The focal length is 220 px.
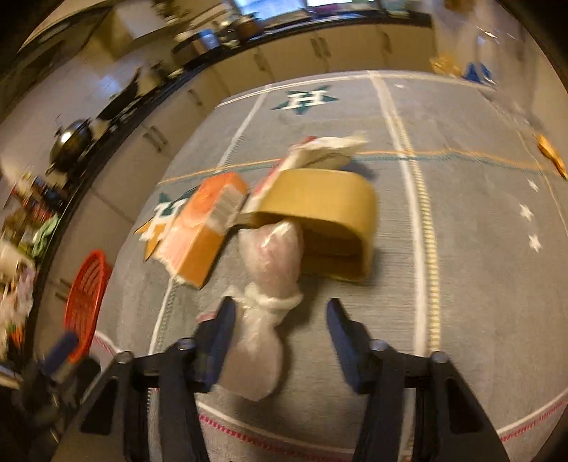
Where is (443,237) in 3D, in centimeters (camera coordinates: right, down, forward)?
(11.6, -0.6, 12.3)

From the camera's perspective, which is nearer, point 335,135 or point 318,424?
point 318,424

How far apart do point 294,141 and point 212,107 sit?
4.235 feet

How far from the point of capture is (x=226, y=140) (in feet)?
0.944

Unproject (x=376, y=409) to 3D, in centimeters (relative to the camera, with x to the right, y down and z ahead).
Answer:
(2.6, 4.5, 4.3)

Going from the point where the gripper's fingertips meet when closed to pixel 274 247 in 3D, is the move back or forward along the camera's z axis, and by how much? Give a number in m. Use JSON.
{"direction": "back", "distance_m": 0.029}

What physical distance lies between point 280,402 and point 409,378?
87mm

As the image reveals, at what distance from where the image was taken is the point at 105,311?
0.203m

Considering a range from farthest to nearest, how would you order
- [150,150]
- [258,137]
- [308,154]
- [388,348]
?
[150,150] > [258,137] > [308,154] > [388,348]

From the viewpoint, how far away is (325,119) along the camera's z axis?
237 mm

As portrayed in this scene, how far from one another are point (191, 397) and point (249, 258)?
71mm

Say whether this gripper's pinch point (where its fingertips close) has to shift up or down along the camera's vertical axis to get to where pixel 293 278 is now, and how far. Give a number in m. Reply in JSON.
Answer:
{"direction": "up", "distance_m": 0.020}

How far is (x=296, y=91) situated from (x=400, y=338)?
0.384 m

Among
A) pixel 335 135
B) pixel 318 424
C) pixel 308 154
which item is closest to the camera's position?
pixel 318 424

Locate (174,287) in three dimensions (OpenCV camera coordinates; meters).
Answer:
(-0.098, 0.039, 0.182)

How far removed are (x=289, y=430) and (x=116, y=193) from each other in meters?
0.962

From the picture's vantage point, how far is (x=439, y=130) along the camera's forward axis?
0.553 feet

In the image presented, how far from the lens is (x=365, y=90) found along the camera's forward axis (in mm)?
251

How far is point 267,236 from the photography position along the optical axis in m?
0.103

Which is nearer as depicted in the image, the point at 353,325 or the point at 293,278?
the point at 353,325

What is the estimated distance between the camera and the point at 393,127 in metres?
0.192

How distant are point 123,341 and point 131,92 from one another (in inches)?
50.18

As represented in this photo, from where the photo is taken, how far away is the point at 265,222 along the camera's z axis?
4.47 inches

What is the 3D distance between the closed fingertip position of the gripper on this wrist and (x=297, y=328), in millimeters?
19

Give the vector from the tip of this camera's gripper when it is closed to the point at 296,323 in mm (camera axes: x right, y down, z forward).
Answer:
(10, 14, 4)

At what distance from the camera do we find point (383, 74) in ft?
0.885
